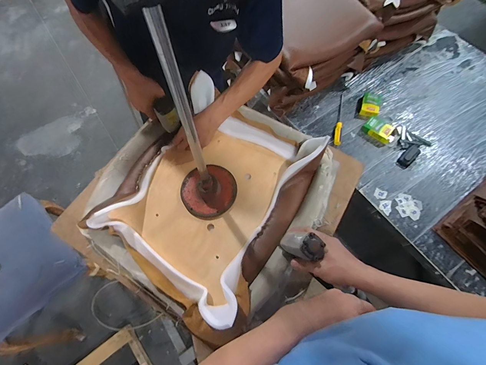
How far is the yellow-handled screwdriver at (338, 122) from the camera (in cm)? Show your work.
Opposite edges: (342, 91), (336, 146)
True size parallel to the image plane ≈ 24.5 cm
Apparent size = √((342 - 336)² + (146 - 91)²) = 55 px
Focal length ≈ 270 px
Depth = focal length · true size / apparent size = 270 · 24.5 / 55 = 120.3 cm
